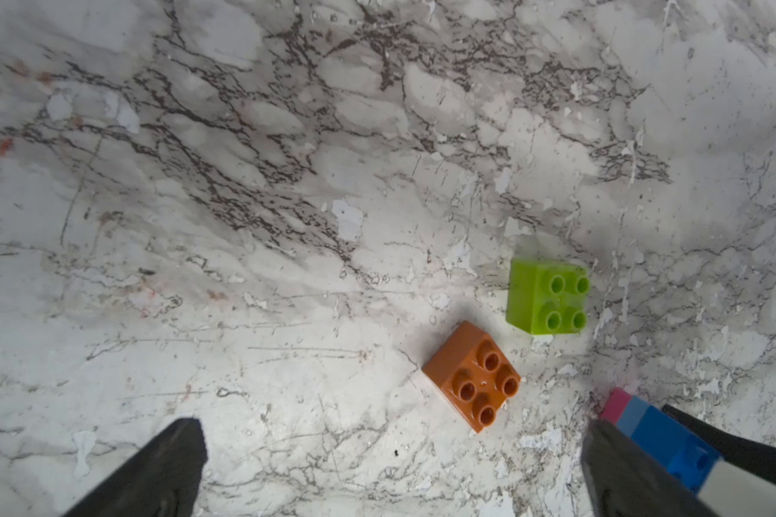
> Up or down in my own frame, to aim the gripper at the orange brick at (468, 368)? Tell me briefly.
The gripper should go down.
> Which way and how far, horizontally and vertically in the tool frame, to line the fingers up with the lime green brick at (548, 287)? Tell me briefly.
Move the gripper 7.7cm to the right and 2.3cm down.
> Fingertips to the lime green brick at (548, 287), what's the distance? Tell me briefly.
About 11.8cm from the lime green brick at (548, 287).
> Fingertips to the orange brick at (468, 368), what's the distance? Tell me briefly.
About 8.9cm from the orange brick at (468, 368).
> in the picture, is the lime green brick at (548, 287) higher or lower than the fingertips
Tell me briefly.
The lime green brick at (548, 287) is higher in the picture.
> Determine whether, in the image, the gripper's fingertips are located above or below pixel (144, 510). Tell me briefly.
The gripper's fingertips appear above pixel (144, 510) in the image.
